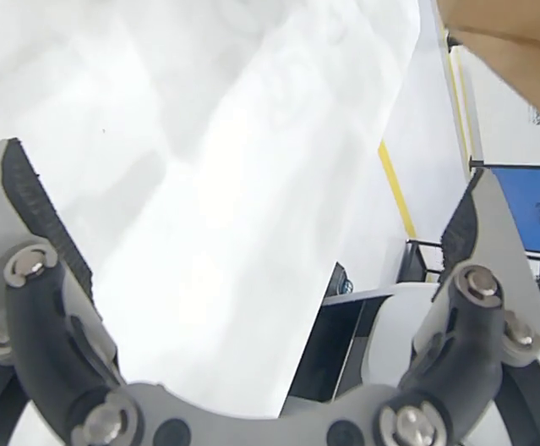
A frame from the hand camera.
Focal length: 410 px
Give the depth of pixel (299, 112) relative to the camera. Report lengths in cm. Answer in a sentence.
In camera coordinates, pixel (299, 112) has a depth of 34.9 cm.
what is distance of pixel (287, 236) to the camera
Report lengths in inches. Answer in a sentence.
Relative to the camera, pixel (287, 236) sits at a depth of 14.0 in.
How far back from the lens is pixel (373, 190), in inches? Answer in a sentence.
The range from the camera to pixel (373, 190) is 83.1 in.
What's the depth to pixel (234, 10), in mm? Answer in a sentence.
In camera coordinates, pixel (234, 10) has a depth of 257 mm.
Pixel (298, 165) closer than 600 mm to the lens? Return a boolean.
true
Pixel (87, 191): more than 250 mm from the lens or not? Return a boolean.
false
